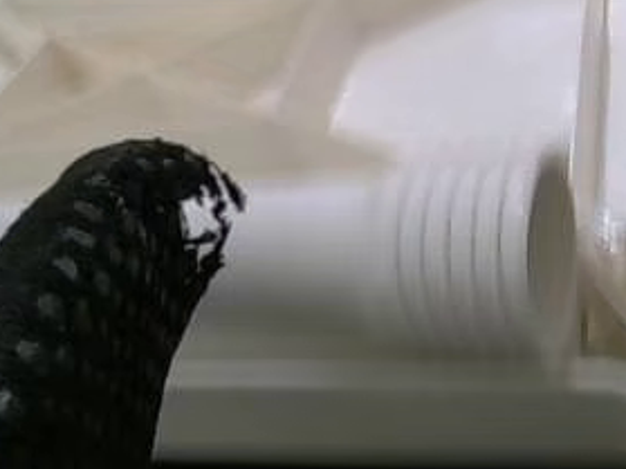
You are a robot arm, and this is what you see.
Give me the range from the camera to point 160,230.
Options: 2.0in | 1.1in | 3.5in | 0.6in

3.5in

Tell me if point 153,254 is nearer to the camera than 7in.
Options: No | Yes

Yes

What's the 3D distance point 23,330 to point 438,178?
Options: 3.1in | 1.9in | 4.9in

4.9in

i need the depth for point 23,330
Options: 6.0in | 13.1in | 2.7in | 1.2in

2.7in

When you look at this photo, can you tell me which of the two, point 438,178 or point 196,176, is positioned farther away from the camera that took it?
Options: point 196,176 | point 438,178

point 438,178

Please identify which of point 503,277 and point 369,59 is nearest the camera.
Options: point 503,277 | point 369,59

point 503,277

distance from point 153,254 to point 196,176?

0.6in

